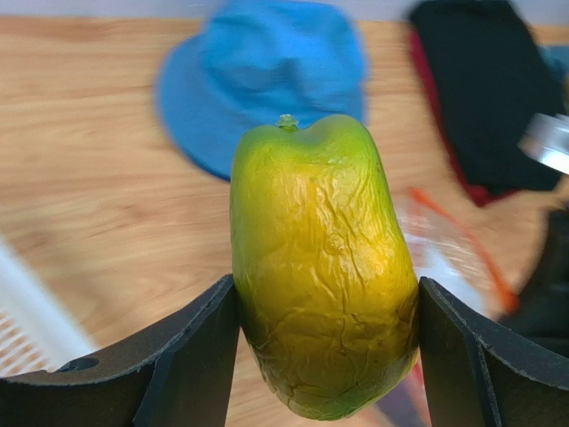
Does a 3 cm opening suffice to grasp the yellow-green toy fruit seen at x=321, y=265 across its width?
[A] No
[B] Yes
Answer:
[A] No
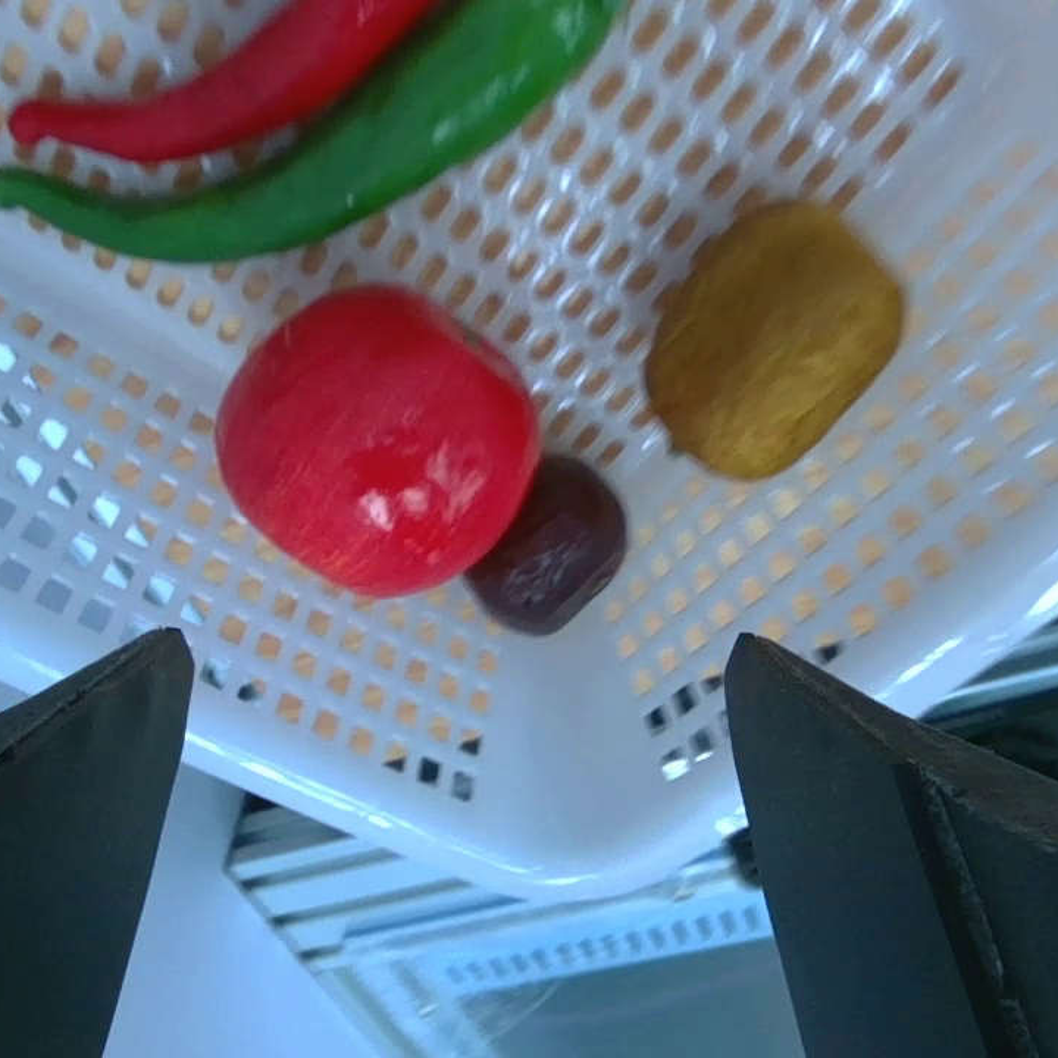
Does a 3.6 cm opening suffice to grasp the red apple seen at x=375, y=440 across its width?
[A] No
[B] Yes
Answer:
[A] No
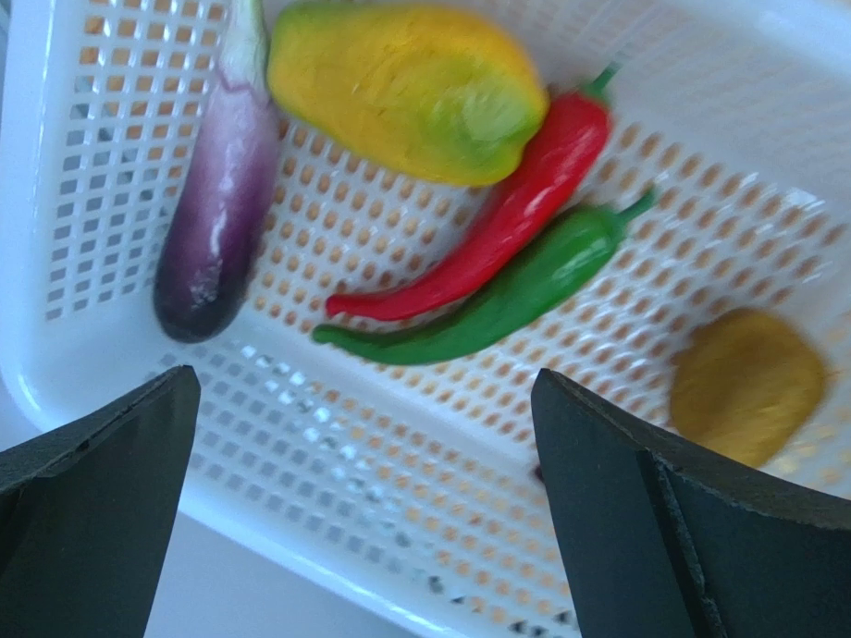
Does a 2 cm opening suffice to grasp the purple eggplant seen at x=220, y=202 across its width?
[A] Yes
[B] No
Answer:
[B] No
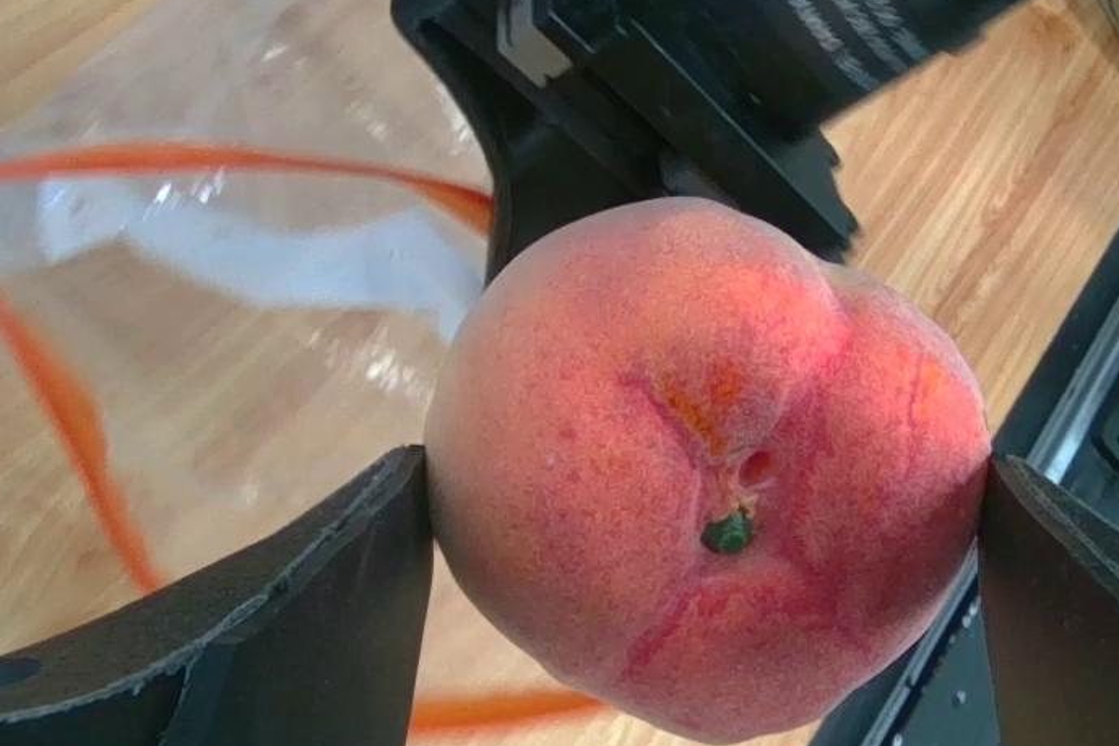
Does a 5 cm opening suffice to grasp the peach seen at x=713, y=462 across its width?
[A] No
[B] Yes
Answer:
[A] No
